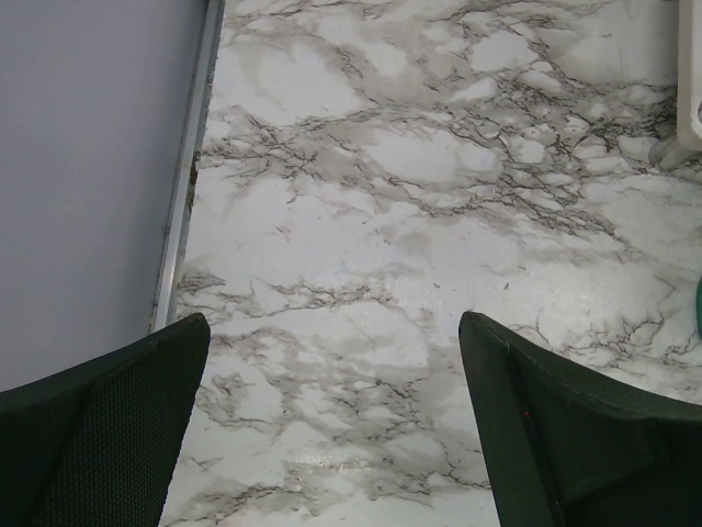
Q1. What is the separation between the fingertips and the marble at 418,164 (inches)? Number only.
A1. 10.0

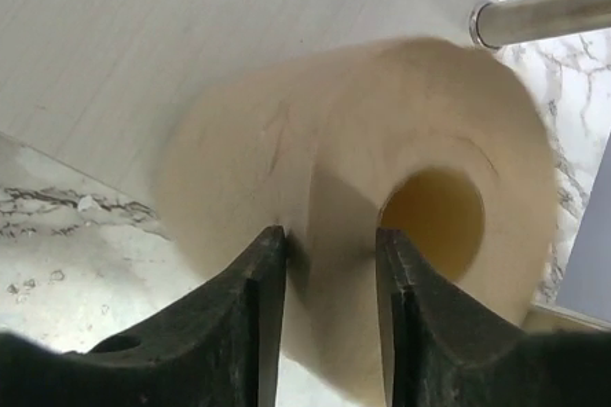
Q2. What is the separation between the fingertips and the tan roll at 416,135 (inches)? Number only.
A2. 1.5

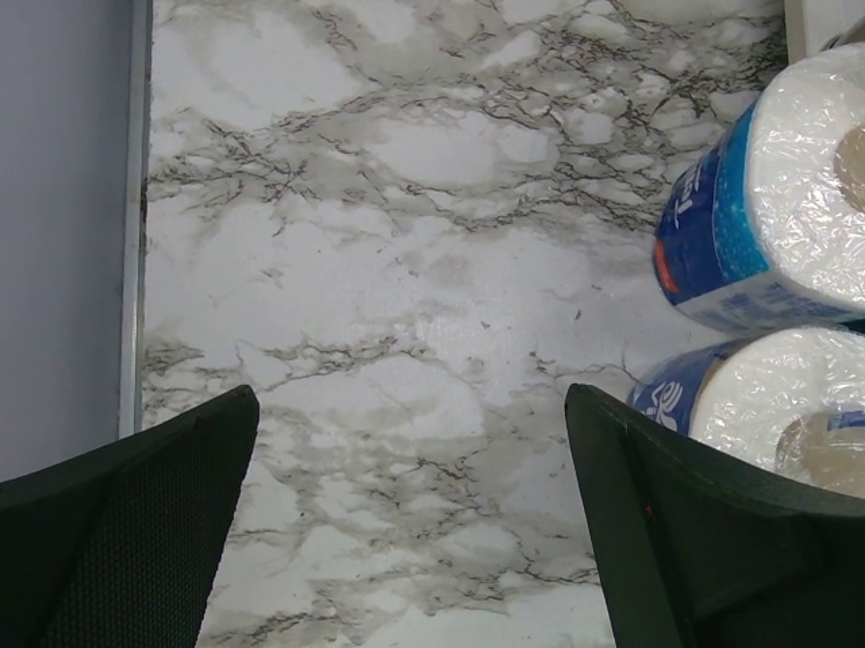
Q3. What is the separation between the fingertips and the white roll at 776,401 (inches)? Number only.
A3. 5.8

